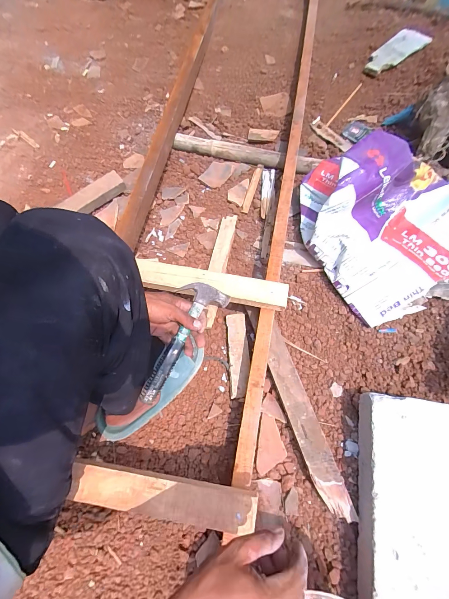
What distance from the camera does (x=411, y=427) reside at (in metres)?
0.52

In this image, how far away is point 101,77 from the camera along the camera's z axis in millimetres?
1085

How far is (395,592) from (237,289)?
57.3 cm

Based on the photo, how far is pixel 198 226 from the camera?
0.83m

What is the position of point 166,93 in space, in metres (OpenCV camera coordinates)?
(-0.224, -0.803, 1.058)

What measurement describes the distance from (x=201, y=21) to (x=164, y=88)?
38.6cm

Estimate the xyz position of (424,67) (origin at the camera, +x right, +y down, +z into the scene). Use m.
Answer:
(0.701, -0.810, 0.951)

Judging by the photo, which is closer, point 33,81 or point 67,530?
point 67,530

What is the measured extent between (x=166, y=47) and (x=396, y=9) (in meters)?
0.98

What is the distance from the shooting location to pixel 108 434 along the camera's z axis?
578 mm

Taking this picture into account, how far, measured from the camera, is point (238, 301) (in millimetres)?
601

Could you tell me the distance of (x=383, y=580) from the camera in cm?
44.1

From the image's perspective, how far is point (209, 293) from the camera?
0.48 m

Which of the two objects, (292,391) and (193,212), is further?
(193,212)

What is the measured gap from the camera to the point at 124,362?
1.079ft

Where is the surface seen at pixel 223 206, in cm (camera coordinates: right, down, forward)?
(-0.2, -29.7, 86.4)

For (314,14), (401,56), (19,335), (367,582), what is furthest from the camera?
(314,14)

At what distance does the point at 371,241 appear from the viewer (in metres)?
0.70

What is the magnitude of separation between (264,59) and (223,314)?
1.06 meters

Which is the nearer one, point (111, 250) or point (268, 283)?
point (111, 250)

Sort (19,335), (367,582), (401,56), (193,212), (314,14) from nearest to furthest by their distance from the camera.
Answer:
(19,335), (367,582), (193,212), (401,56), (314,14)

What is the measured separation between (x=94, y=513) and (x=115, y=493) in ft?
0.55

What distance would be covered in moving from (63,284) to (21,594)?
2.229ft
